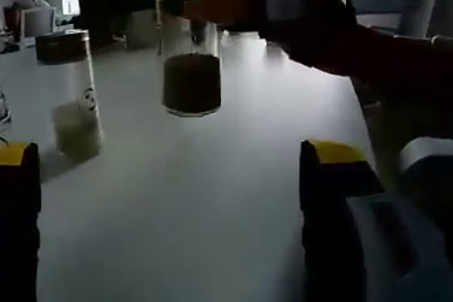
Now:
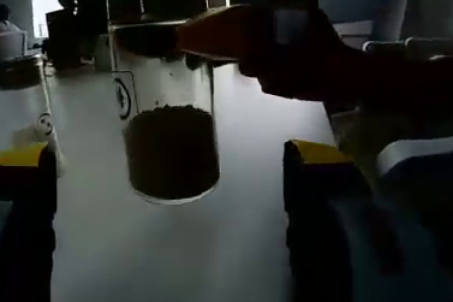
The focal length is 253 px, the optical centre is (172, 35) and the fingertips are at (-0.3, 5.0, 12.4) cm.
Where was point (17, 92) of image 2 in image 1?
[58, 67]
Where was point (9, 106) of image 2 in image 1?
[47, 82]
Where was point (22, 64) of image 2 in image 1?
[66, 39]
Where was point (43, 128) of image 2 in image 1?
[87, 103]
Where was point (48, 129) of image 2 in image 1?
[92, 104]
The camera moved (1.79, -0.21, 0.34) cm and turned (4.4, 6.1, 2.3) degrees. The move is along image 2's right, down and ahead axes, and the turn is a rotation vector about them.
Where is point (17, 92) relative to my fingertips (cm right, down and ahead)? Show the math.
Same point in image 1: (58, 67)
Lens distortion: too large to triangulate
Depth ≈ 18.7 cm
Right of the camera ≈ -13.5 cm
Down from the camera ≈ 4.9 cm
Offset = (right, down, depth) − fingertips = (-13.5, 4.9, 18.7) − (-0.3, 5.0, 12.4) = (-13.2, -0.1, 6.3) cm
Would closing now pinch that exact spot? no
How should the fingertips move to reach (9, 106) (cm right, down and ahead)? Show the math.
Same point in image 1: (47, 82)
Lens distortion: too large to triangulate
Depth ≈ 18.4 cm
Right of the camera ≈ -14.5 cm
Down from the camera ≈ 6.2 cm
Offset = (right, down, depth) − fingertips = (-14.5, 6.2, 18.4) − (-0.3, 5.0, 12.4) = (-14.2, 1.2, 6.0) cm
Would closing now pinch that exact spot? no
